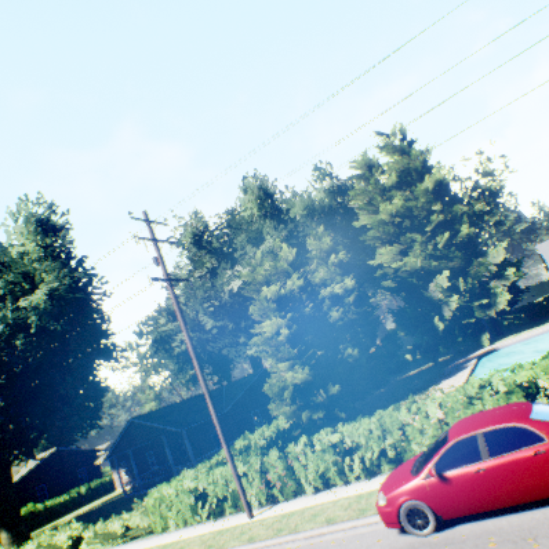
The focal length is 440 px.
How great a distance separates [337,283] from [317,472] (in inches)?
970

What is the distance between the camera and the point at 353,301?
41.0 m

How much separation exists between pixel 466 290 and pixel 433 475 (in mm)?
37464

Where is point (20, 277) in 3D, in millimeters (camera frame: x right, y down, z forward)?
(-16766, 271, 29245)

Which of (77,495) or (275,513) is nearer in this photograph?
(275,513)

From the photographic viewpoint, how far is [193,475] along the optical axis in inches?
711

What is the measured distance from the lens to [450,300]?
4182 centimetres

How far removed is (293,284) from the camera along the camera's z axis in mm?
32701

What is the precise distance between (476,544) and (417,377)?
32.6 metres

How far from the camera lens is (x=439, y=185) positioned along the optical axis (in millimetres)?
45136

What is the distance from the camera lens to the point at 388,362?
3945cm

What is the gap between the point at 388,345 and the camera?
3916 centimetres

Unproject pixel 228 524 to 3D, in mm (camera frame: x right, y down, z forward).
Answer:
(-1589, 8702, 15196)

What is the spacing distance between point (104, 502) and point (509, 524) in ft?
137

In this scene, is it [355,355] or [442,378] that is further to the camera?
[355,355]

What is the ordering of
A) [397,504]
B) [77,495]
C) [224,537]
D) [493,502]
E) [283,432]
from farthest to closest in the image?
1. [77,495]
2. [283,432]
3. [224,537]
4. [397,504]
5. [493,502]

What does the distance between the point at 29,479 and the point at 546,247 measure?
7508cm

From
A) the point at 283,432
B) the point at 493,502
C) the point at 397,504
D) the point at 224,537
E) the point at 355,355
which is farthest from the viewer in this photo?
the point at 355,355

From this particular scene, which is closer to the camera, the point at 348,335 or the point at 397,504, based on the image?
the point at 397,504

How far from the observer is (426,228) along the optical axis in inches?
1716

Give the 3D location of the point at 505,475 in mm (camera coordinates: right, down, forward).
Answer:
(4280, 3724, 8082)

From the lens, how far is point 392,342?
3997 cm

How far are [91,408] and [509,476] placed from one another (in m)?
26.6
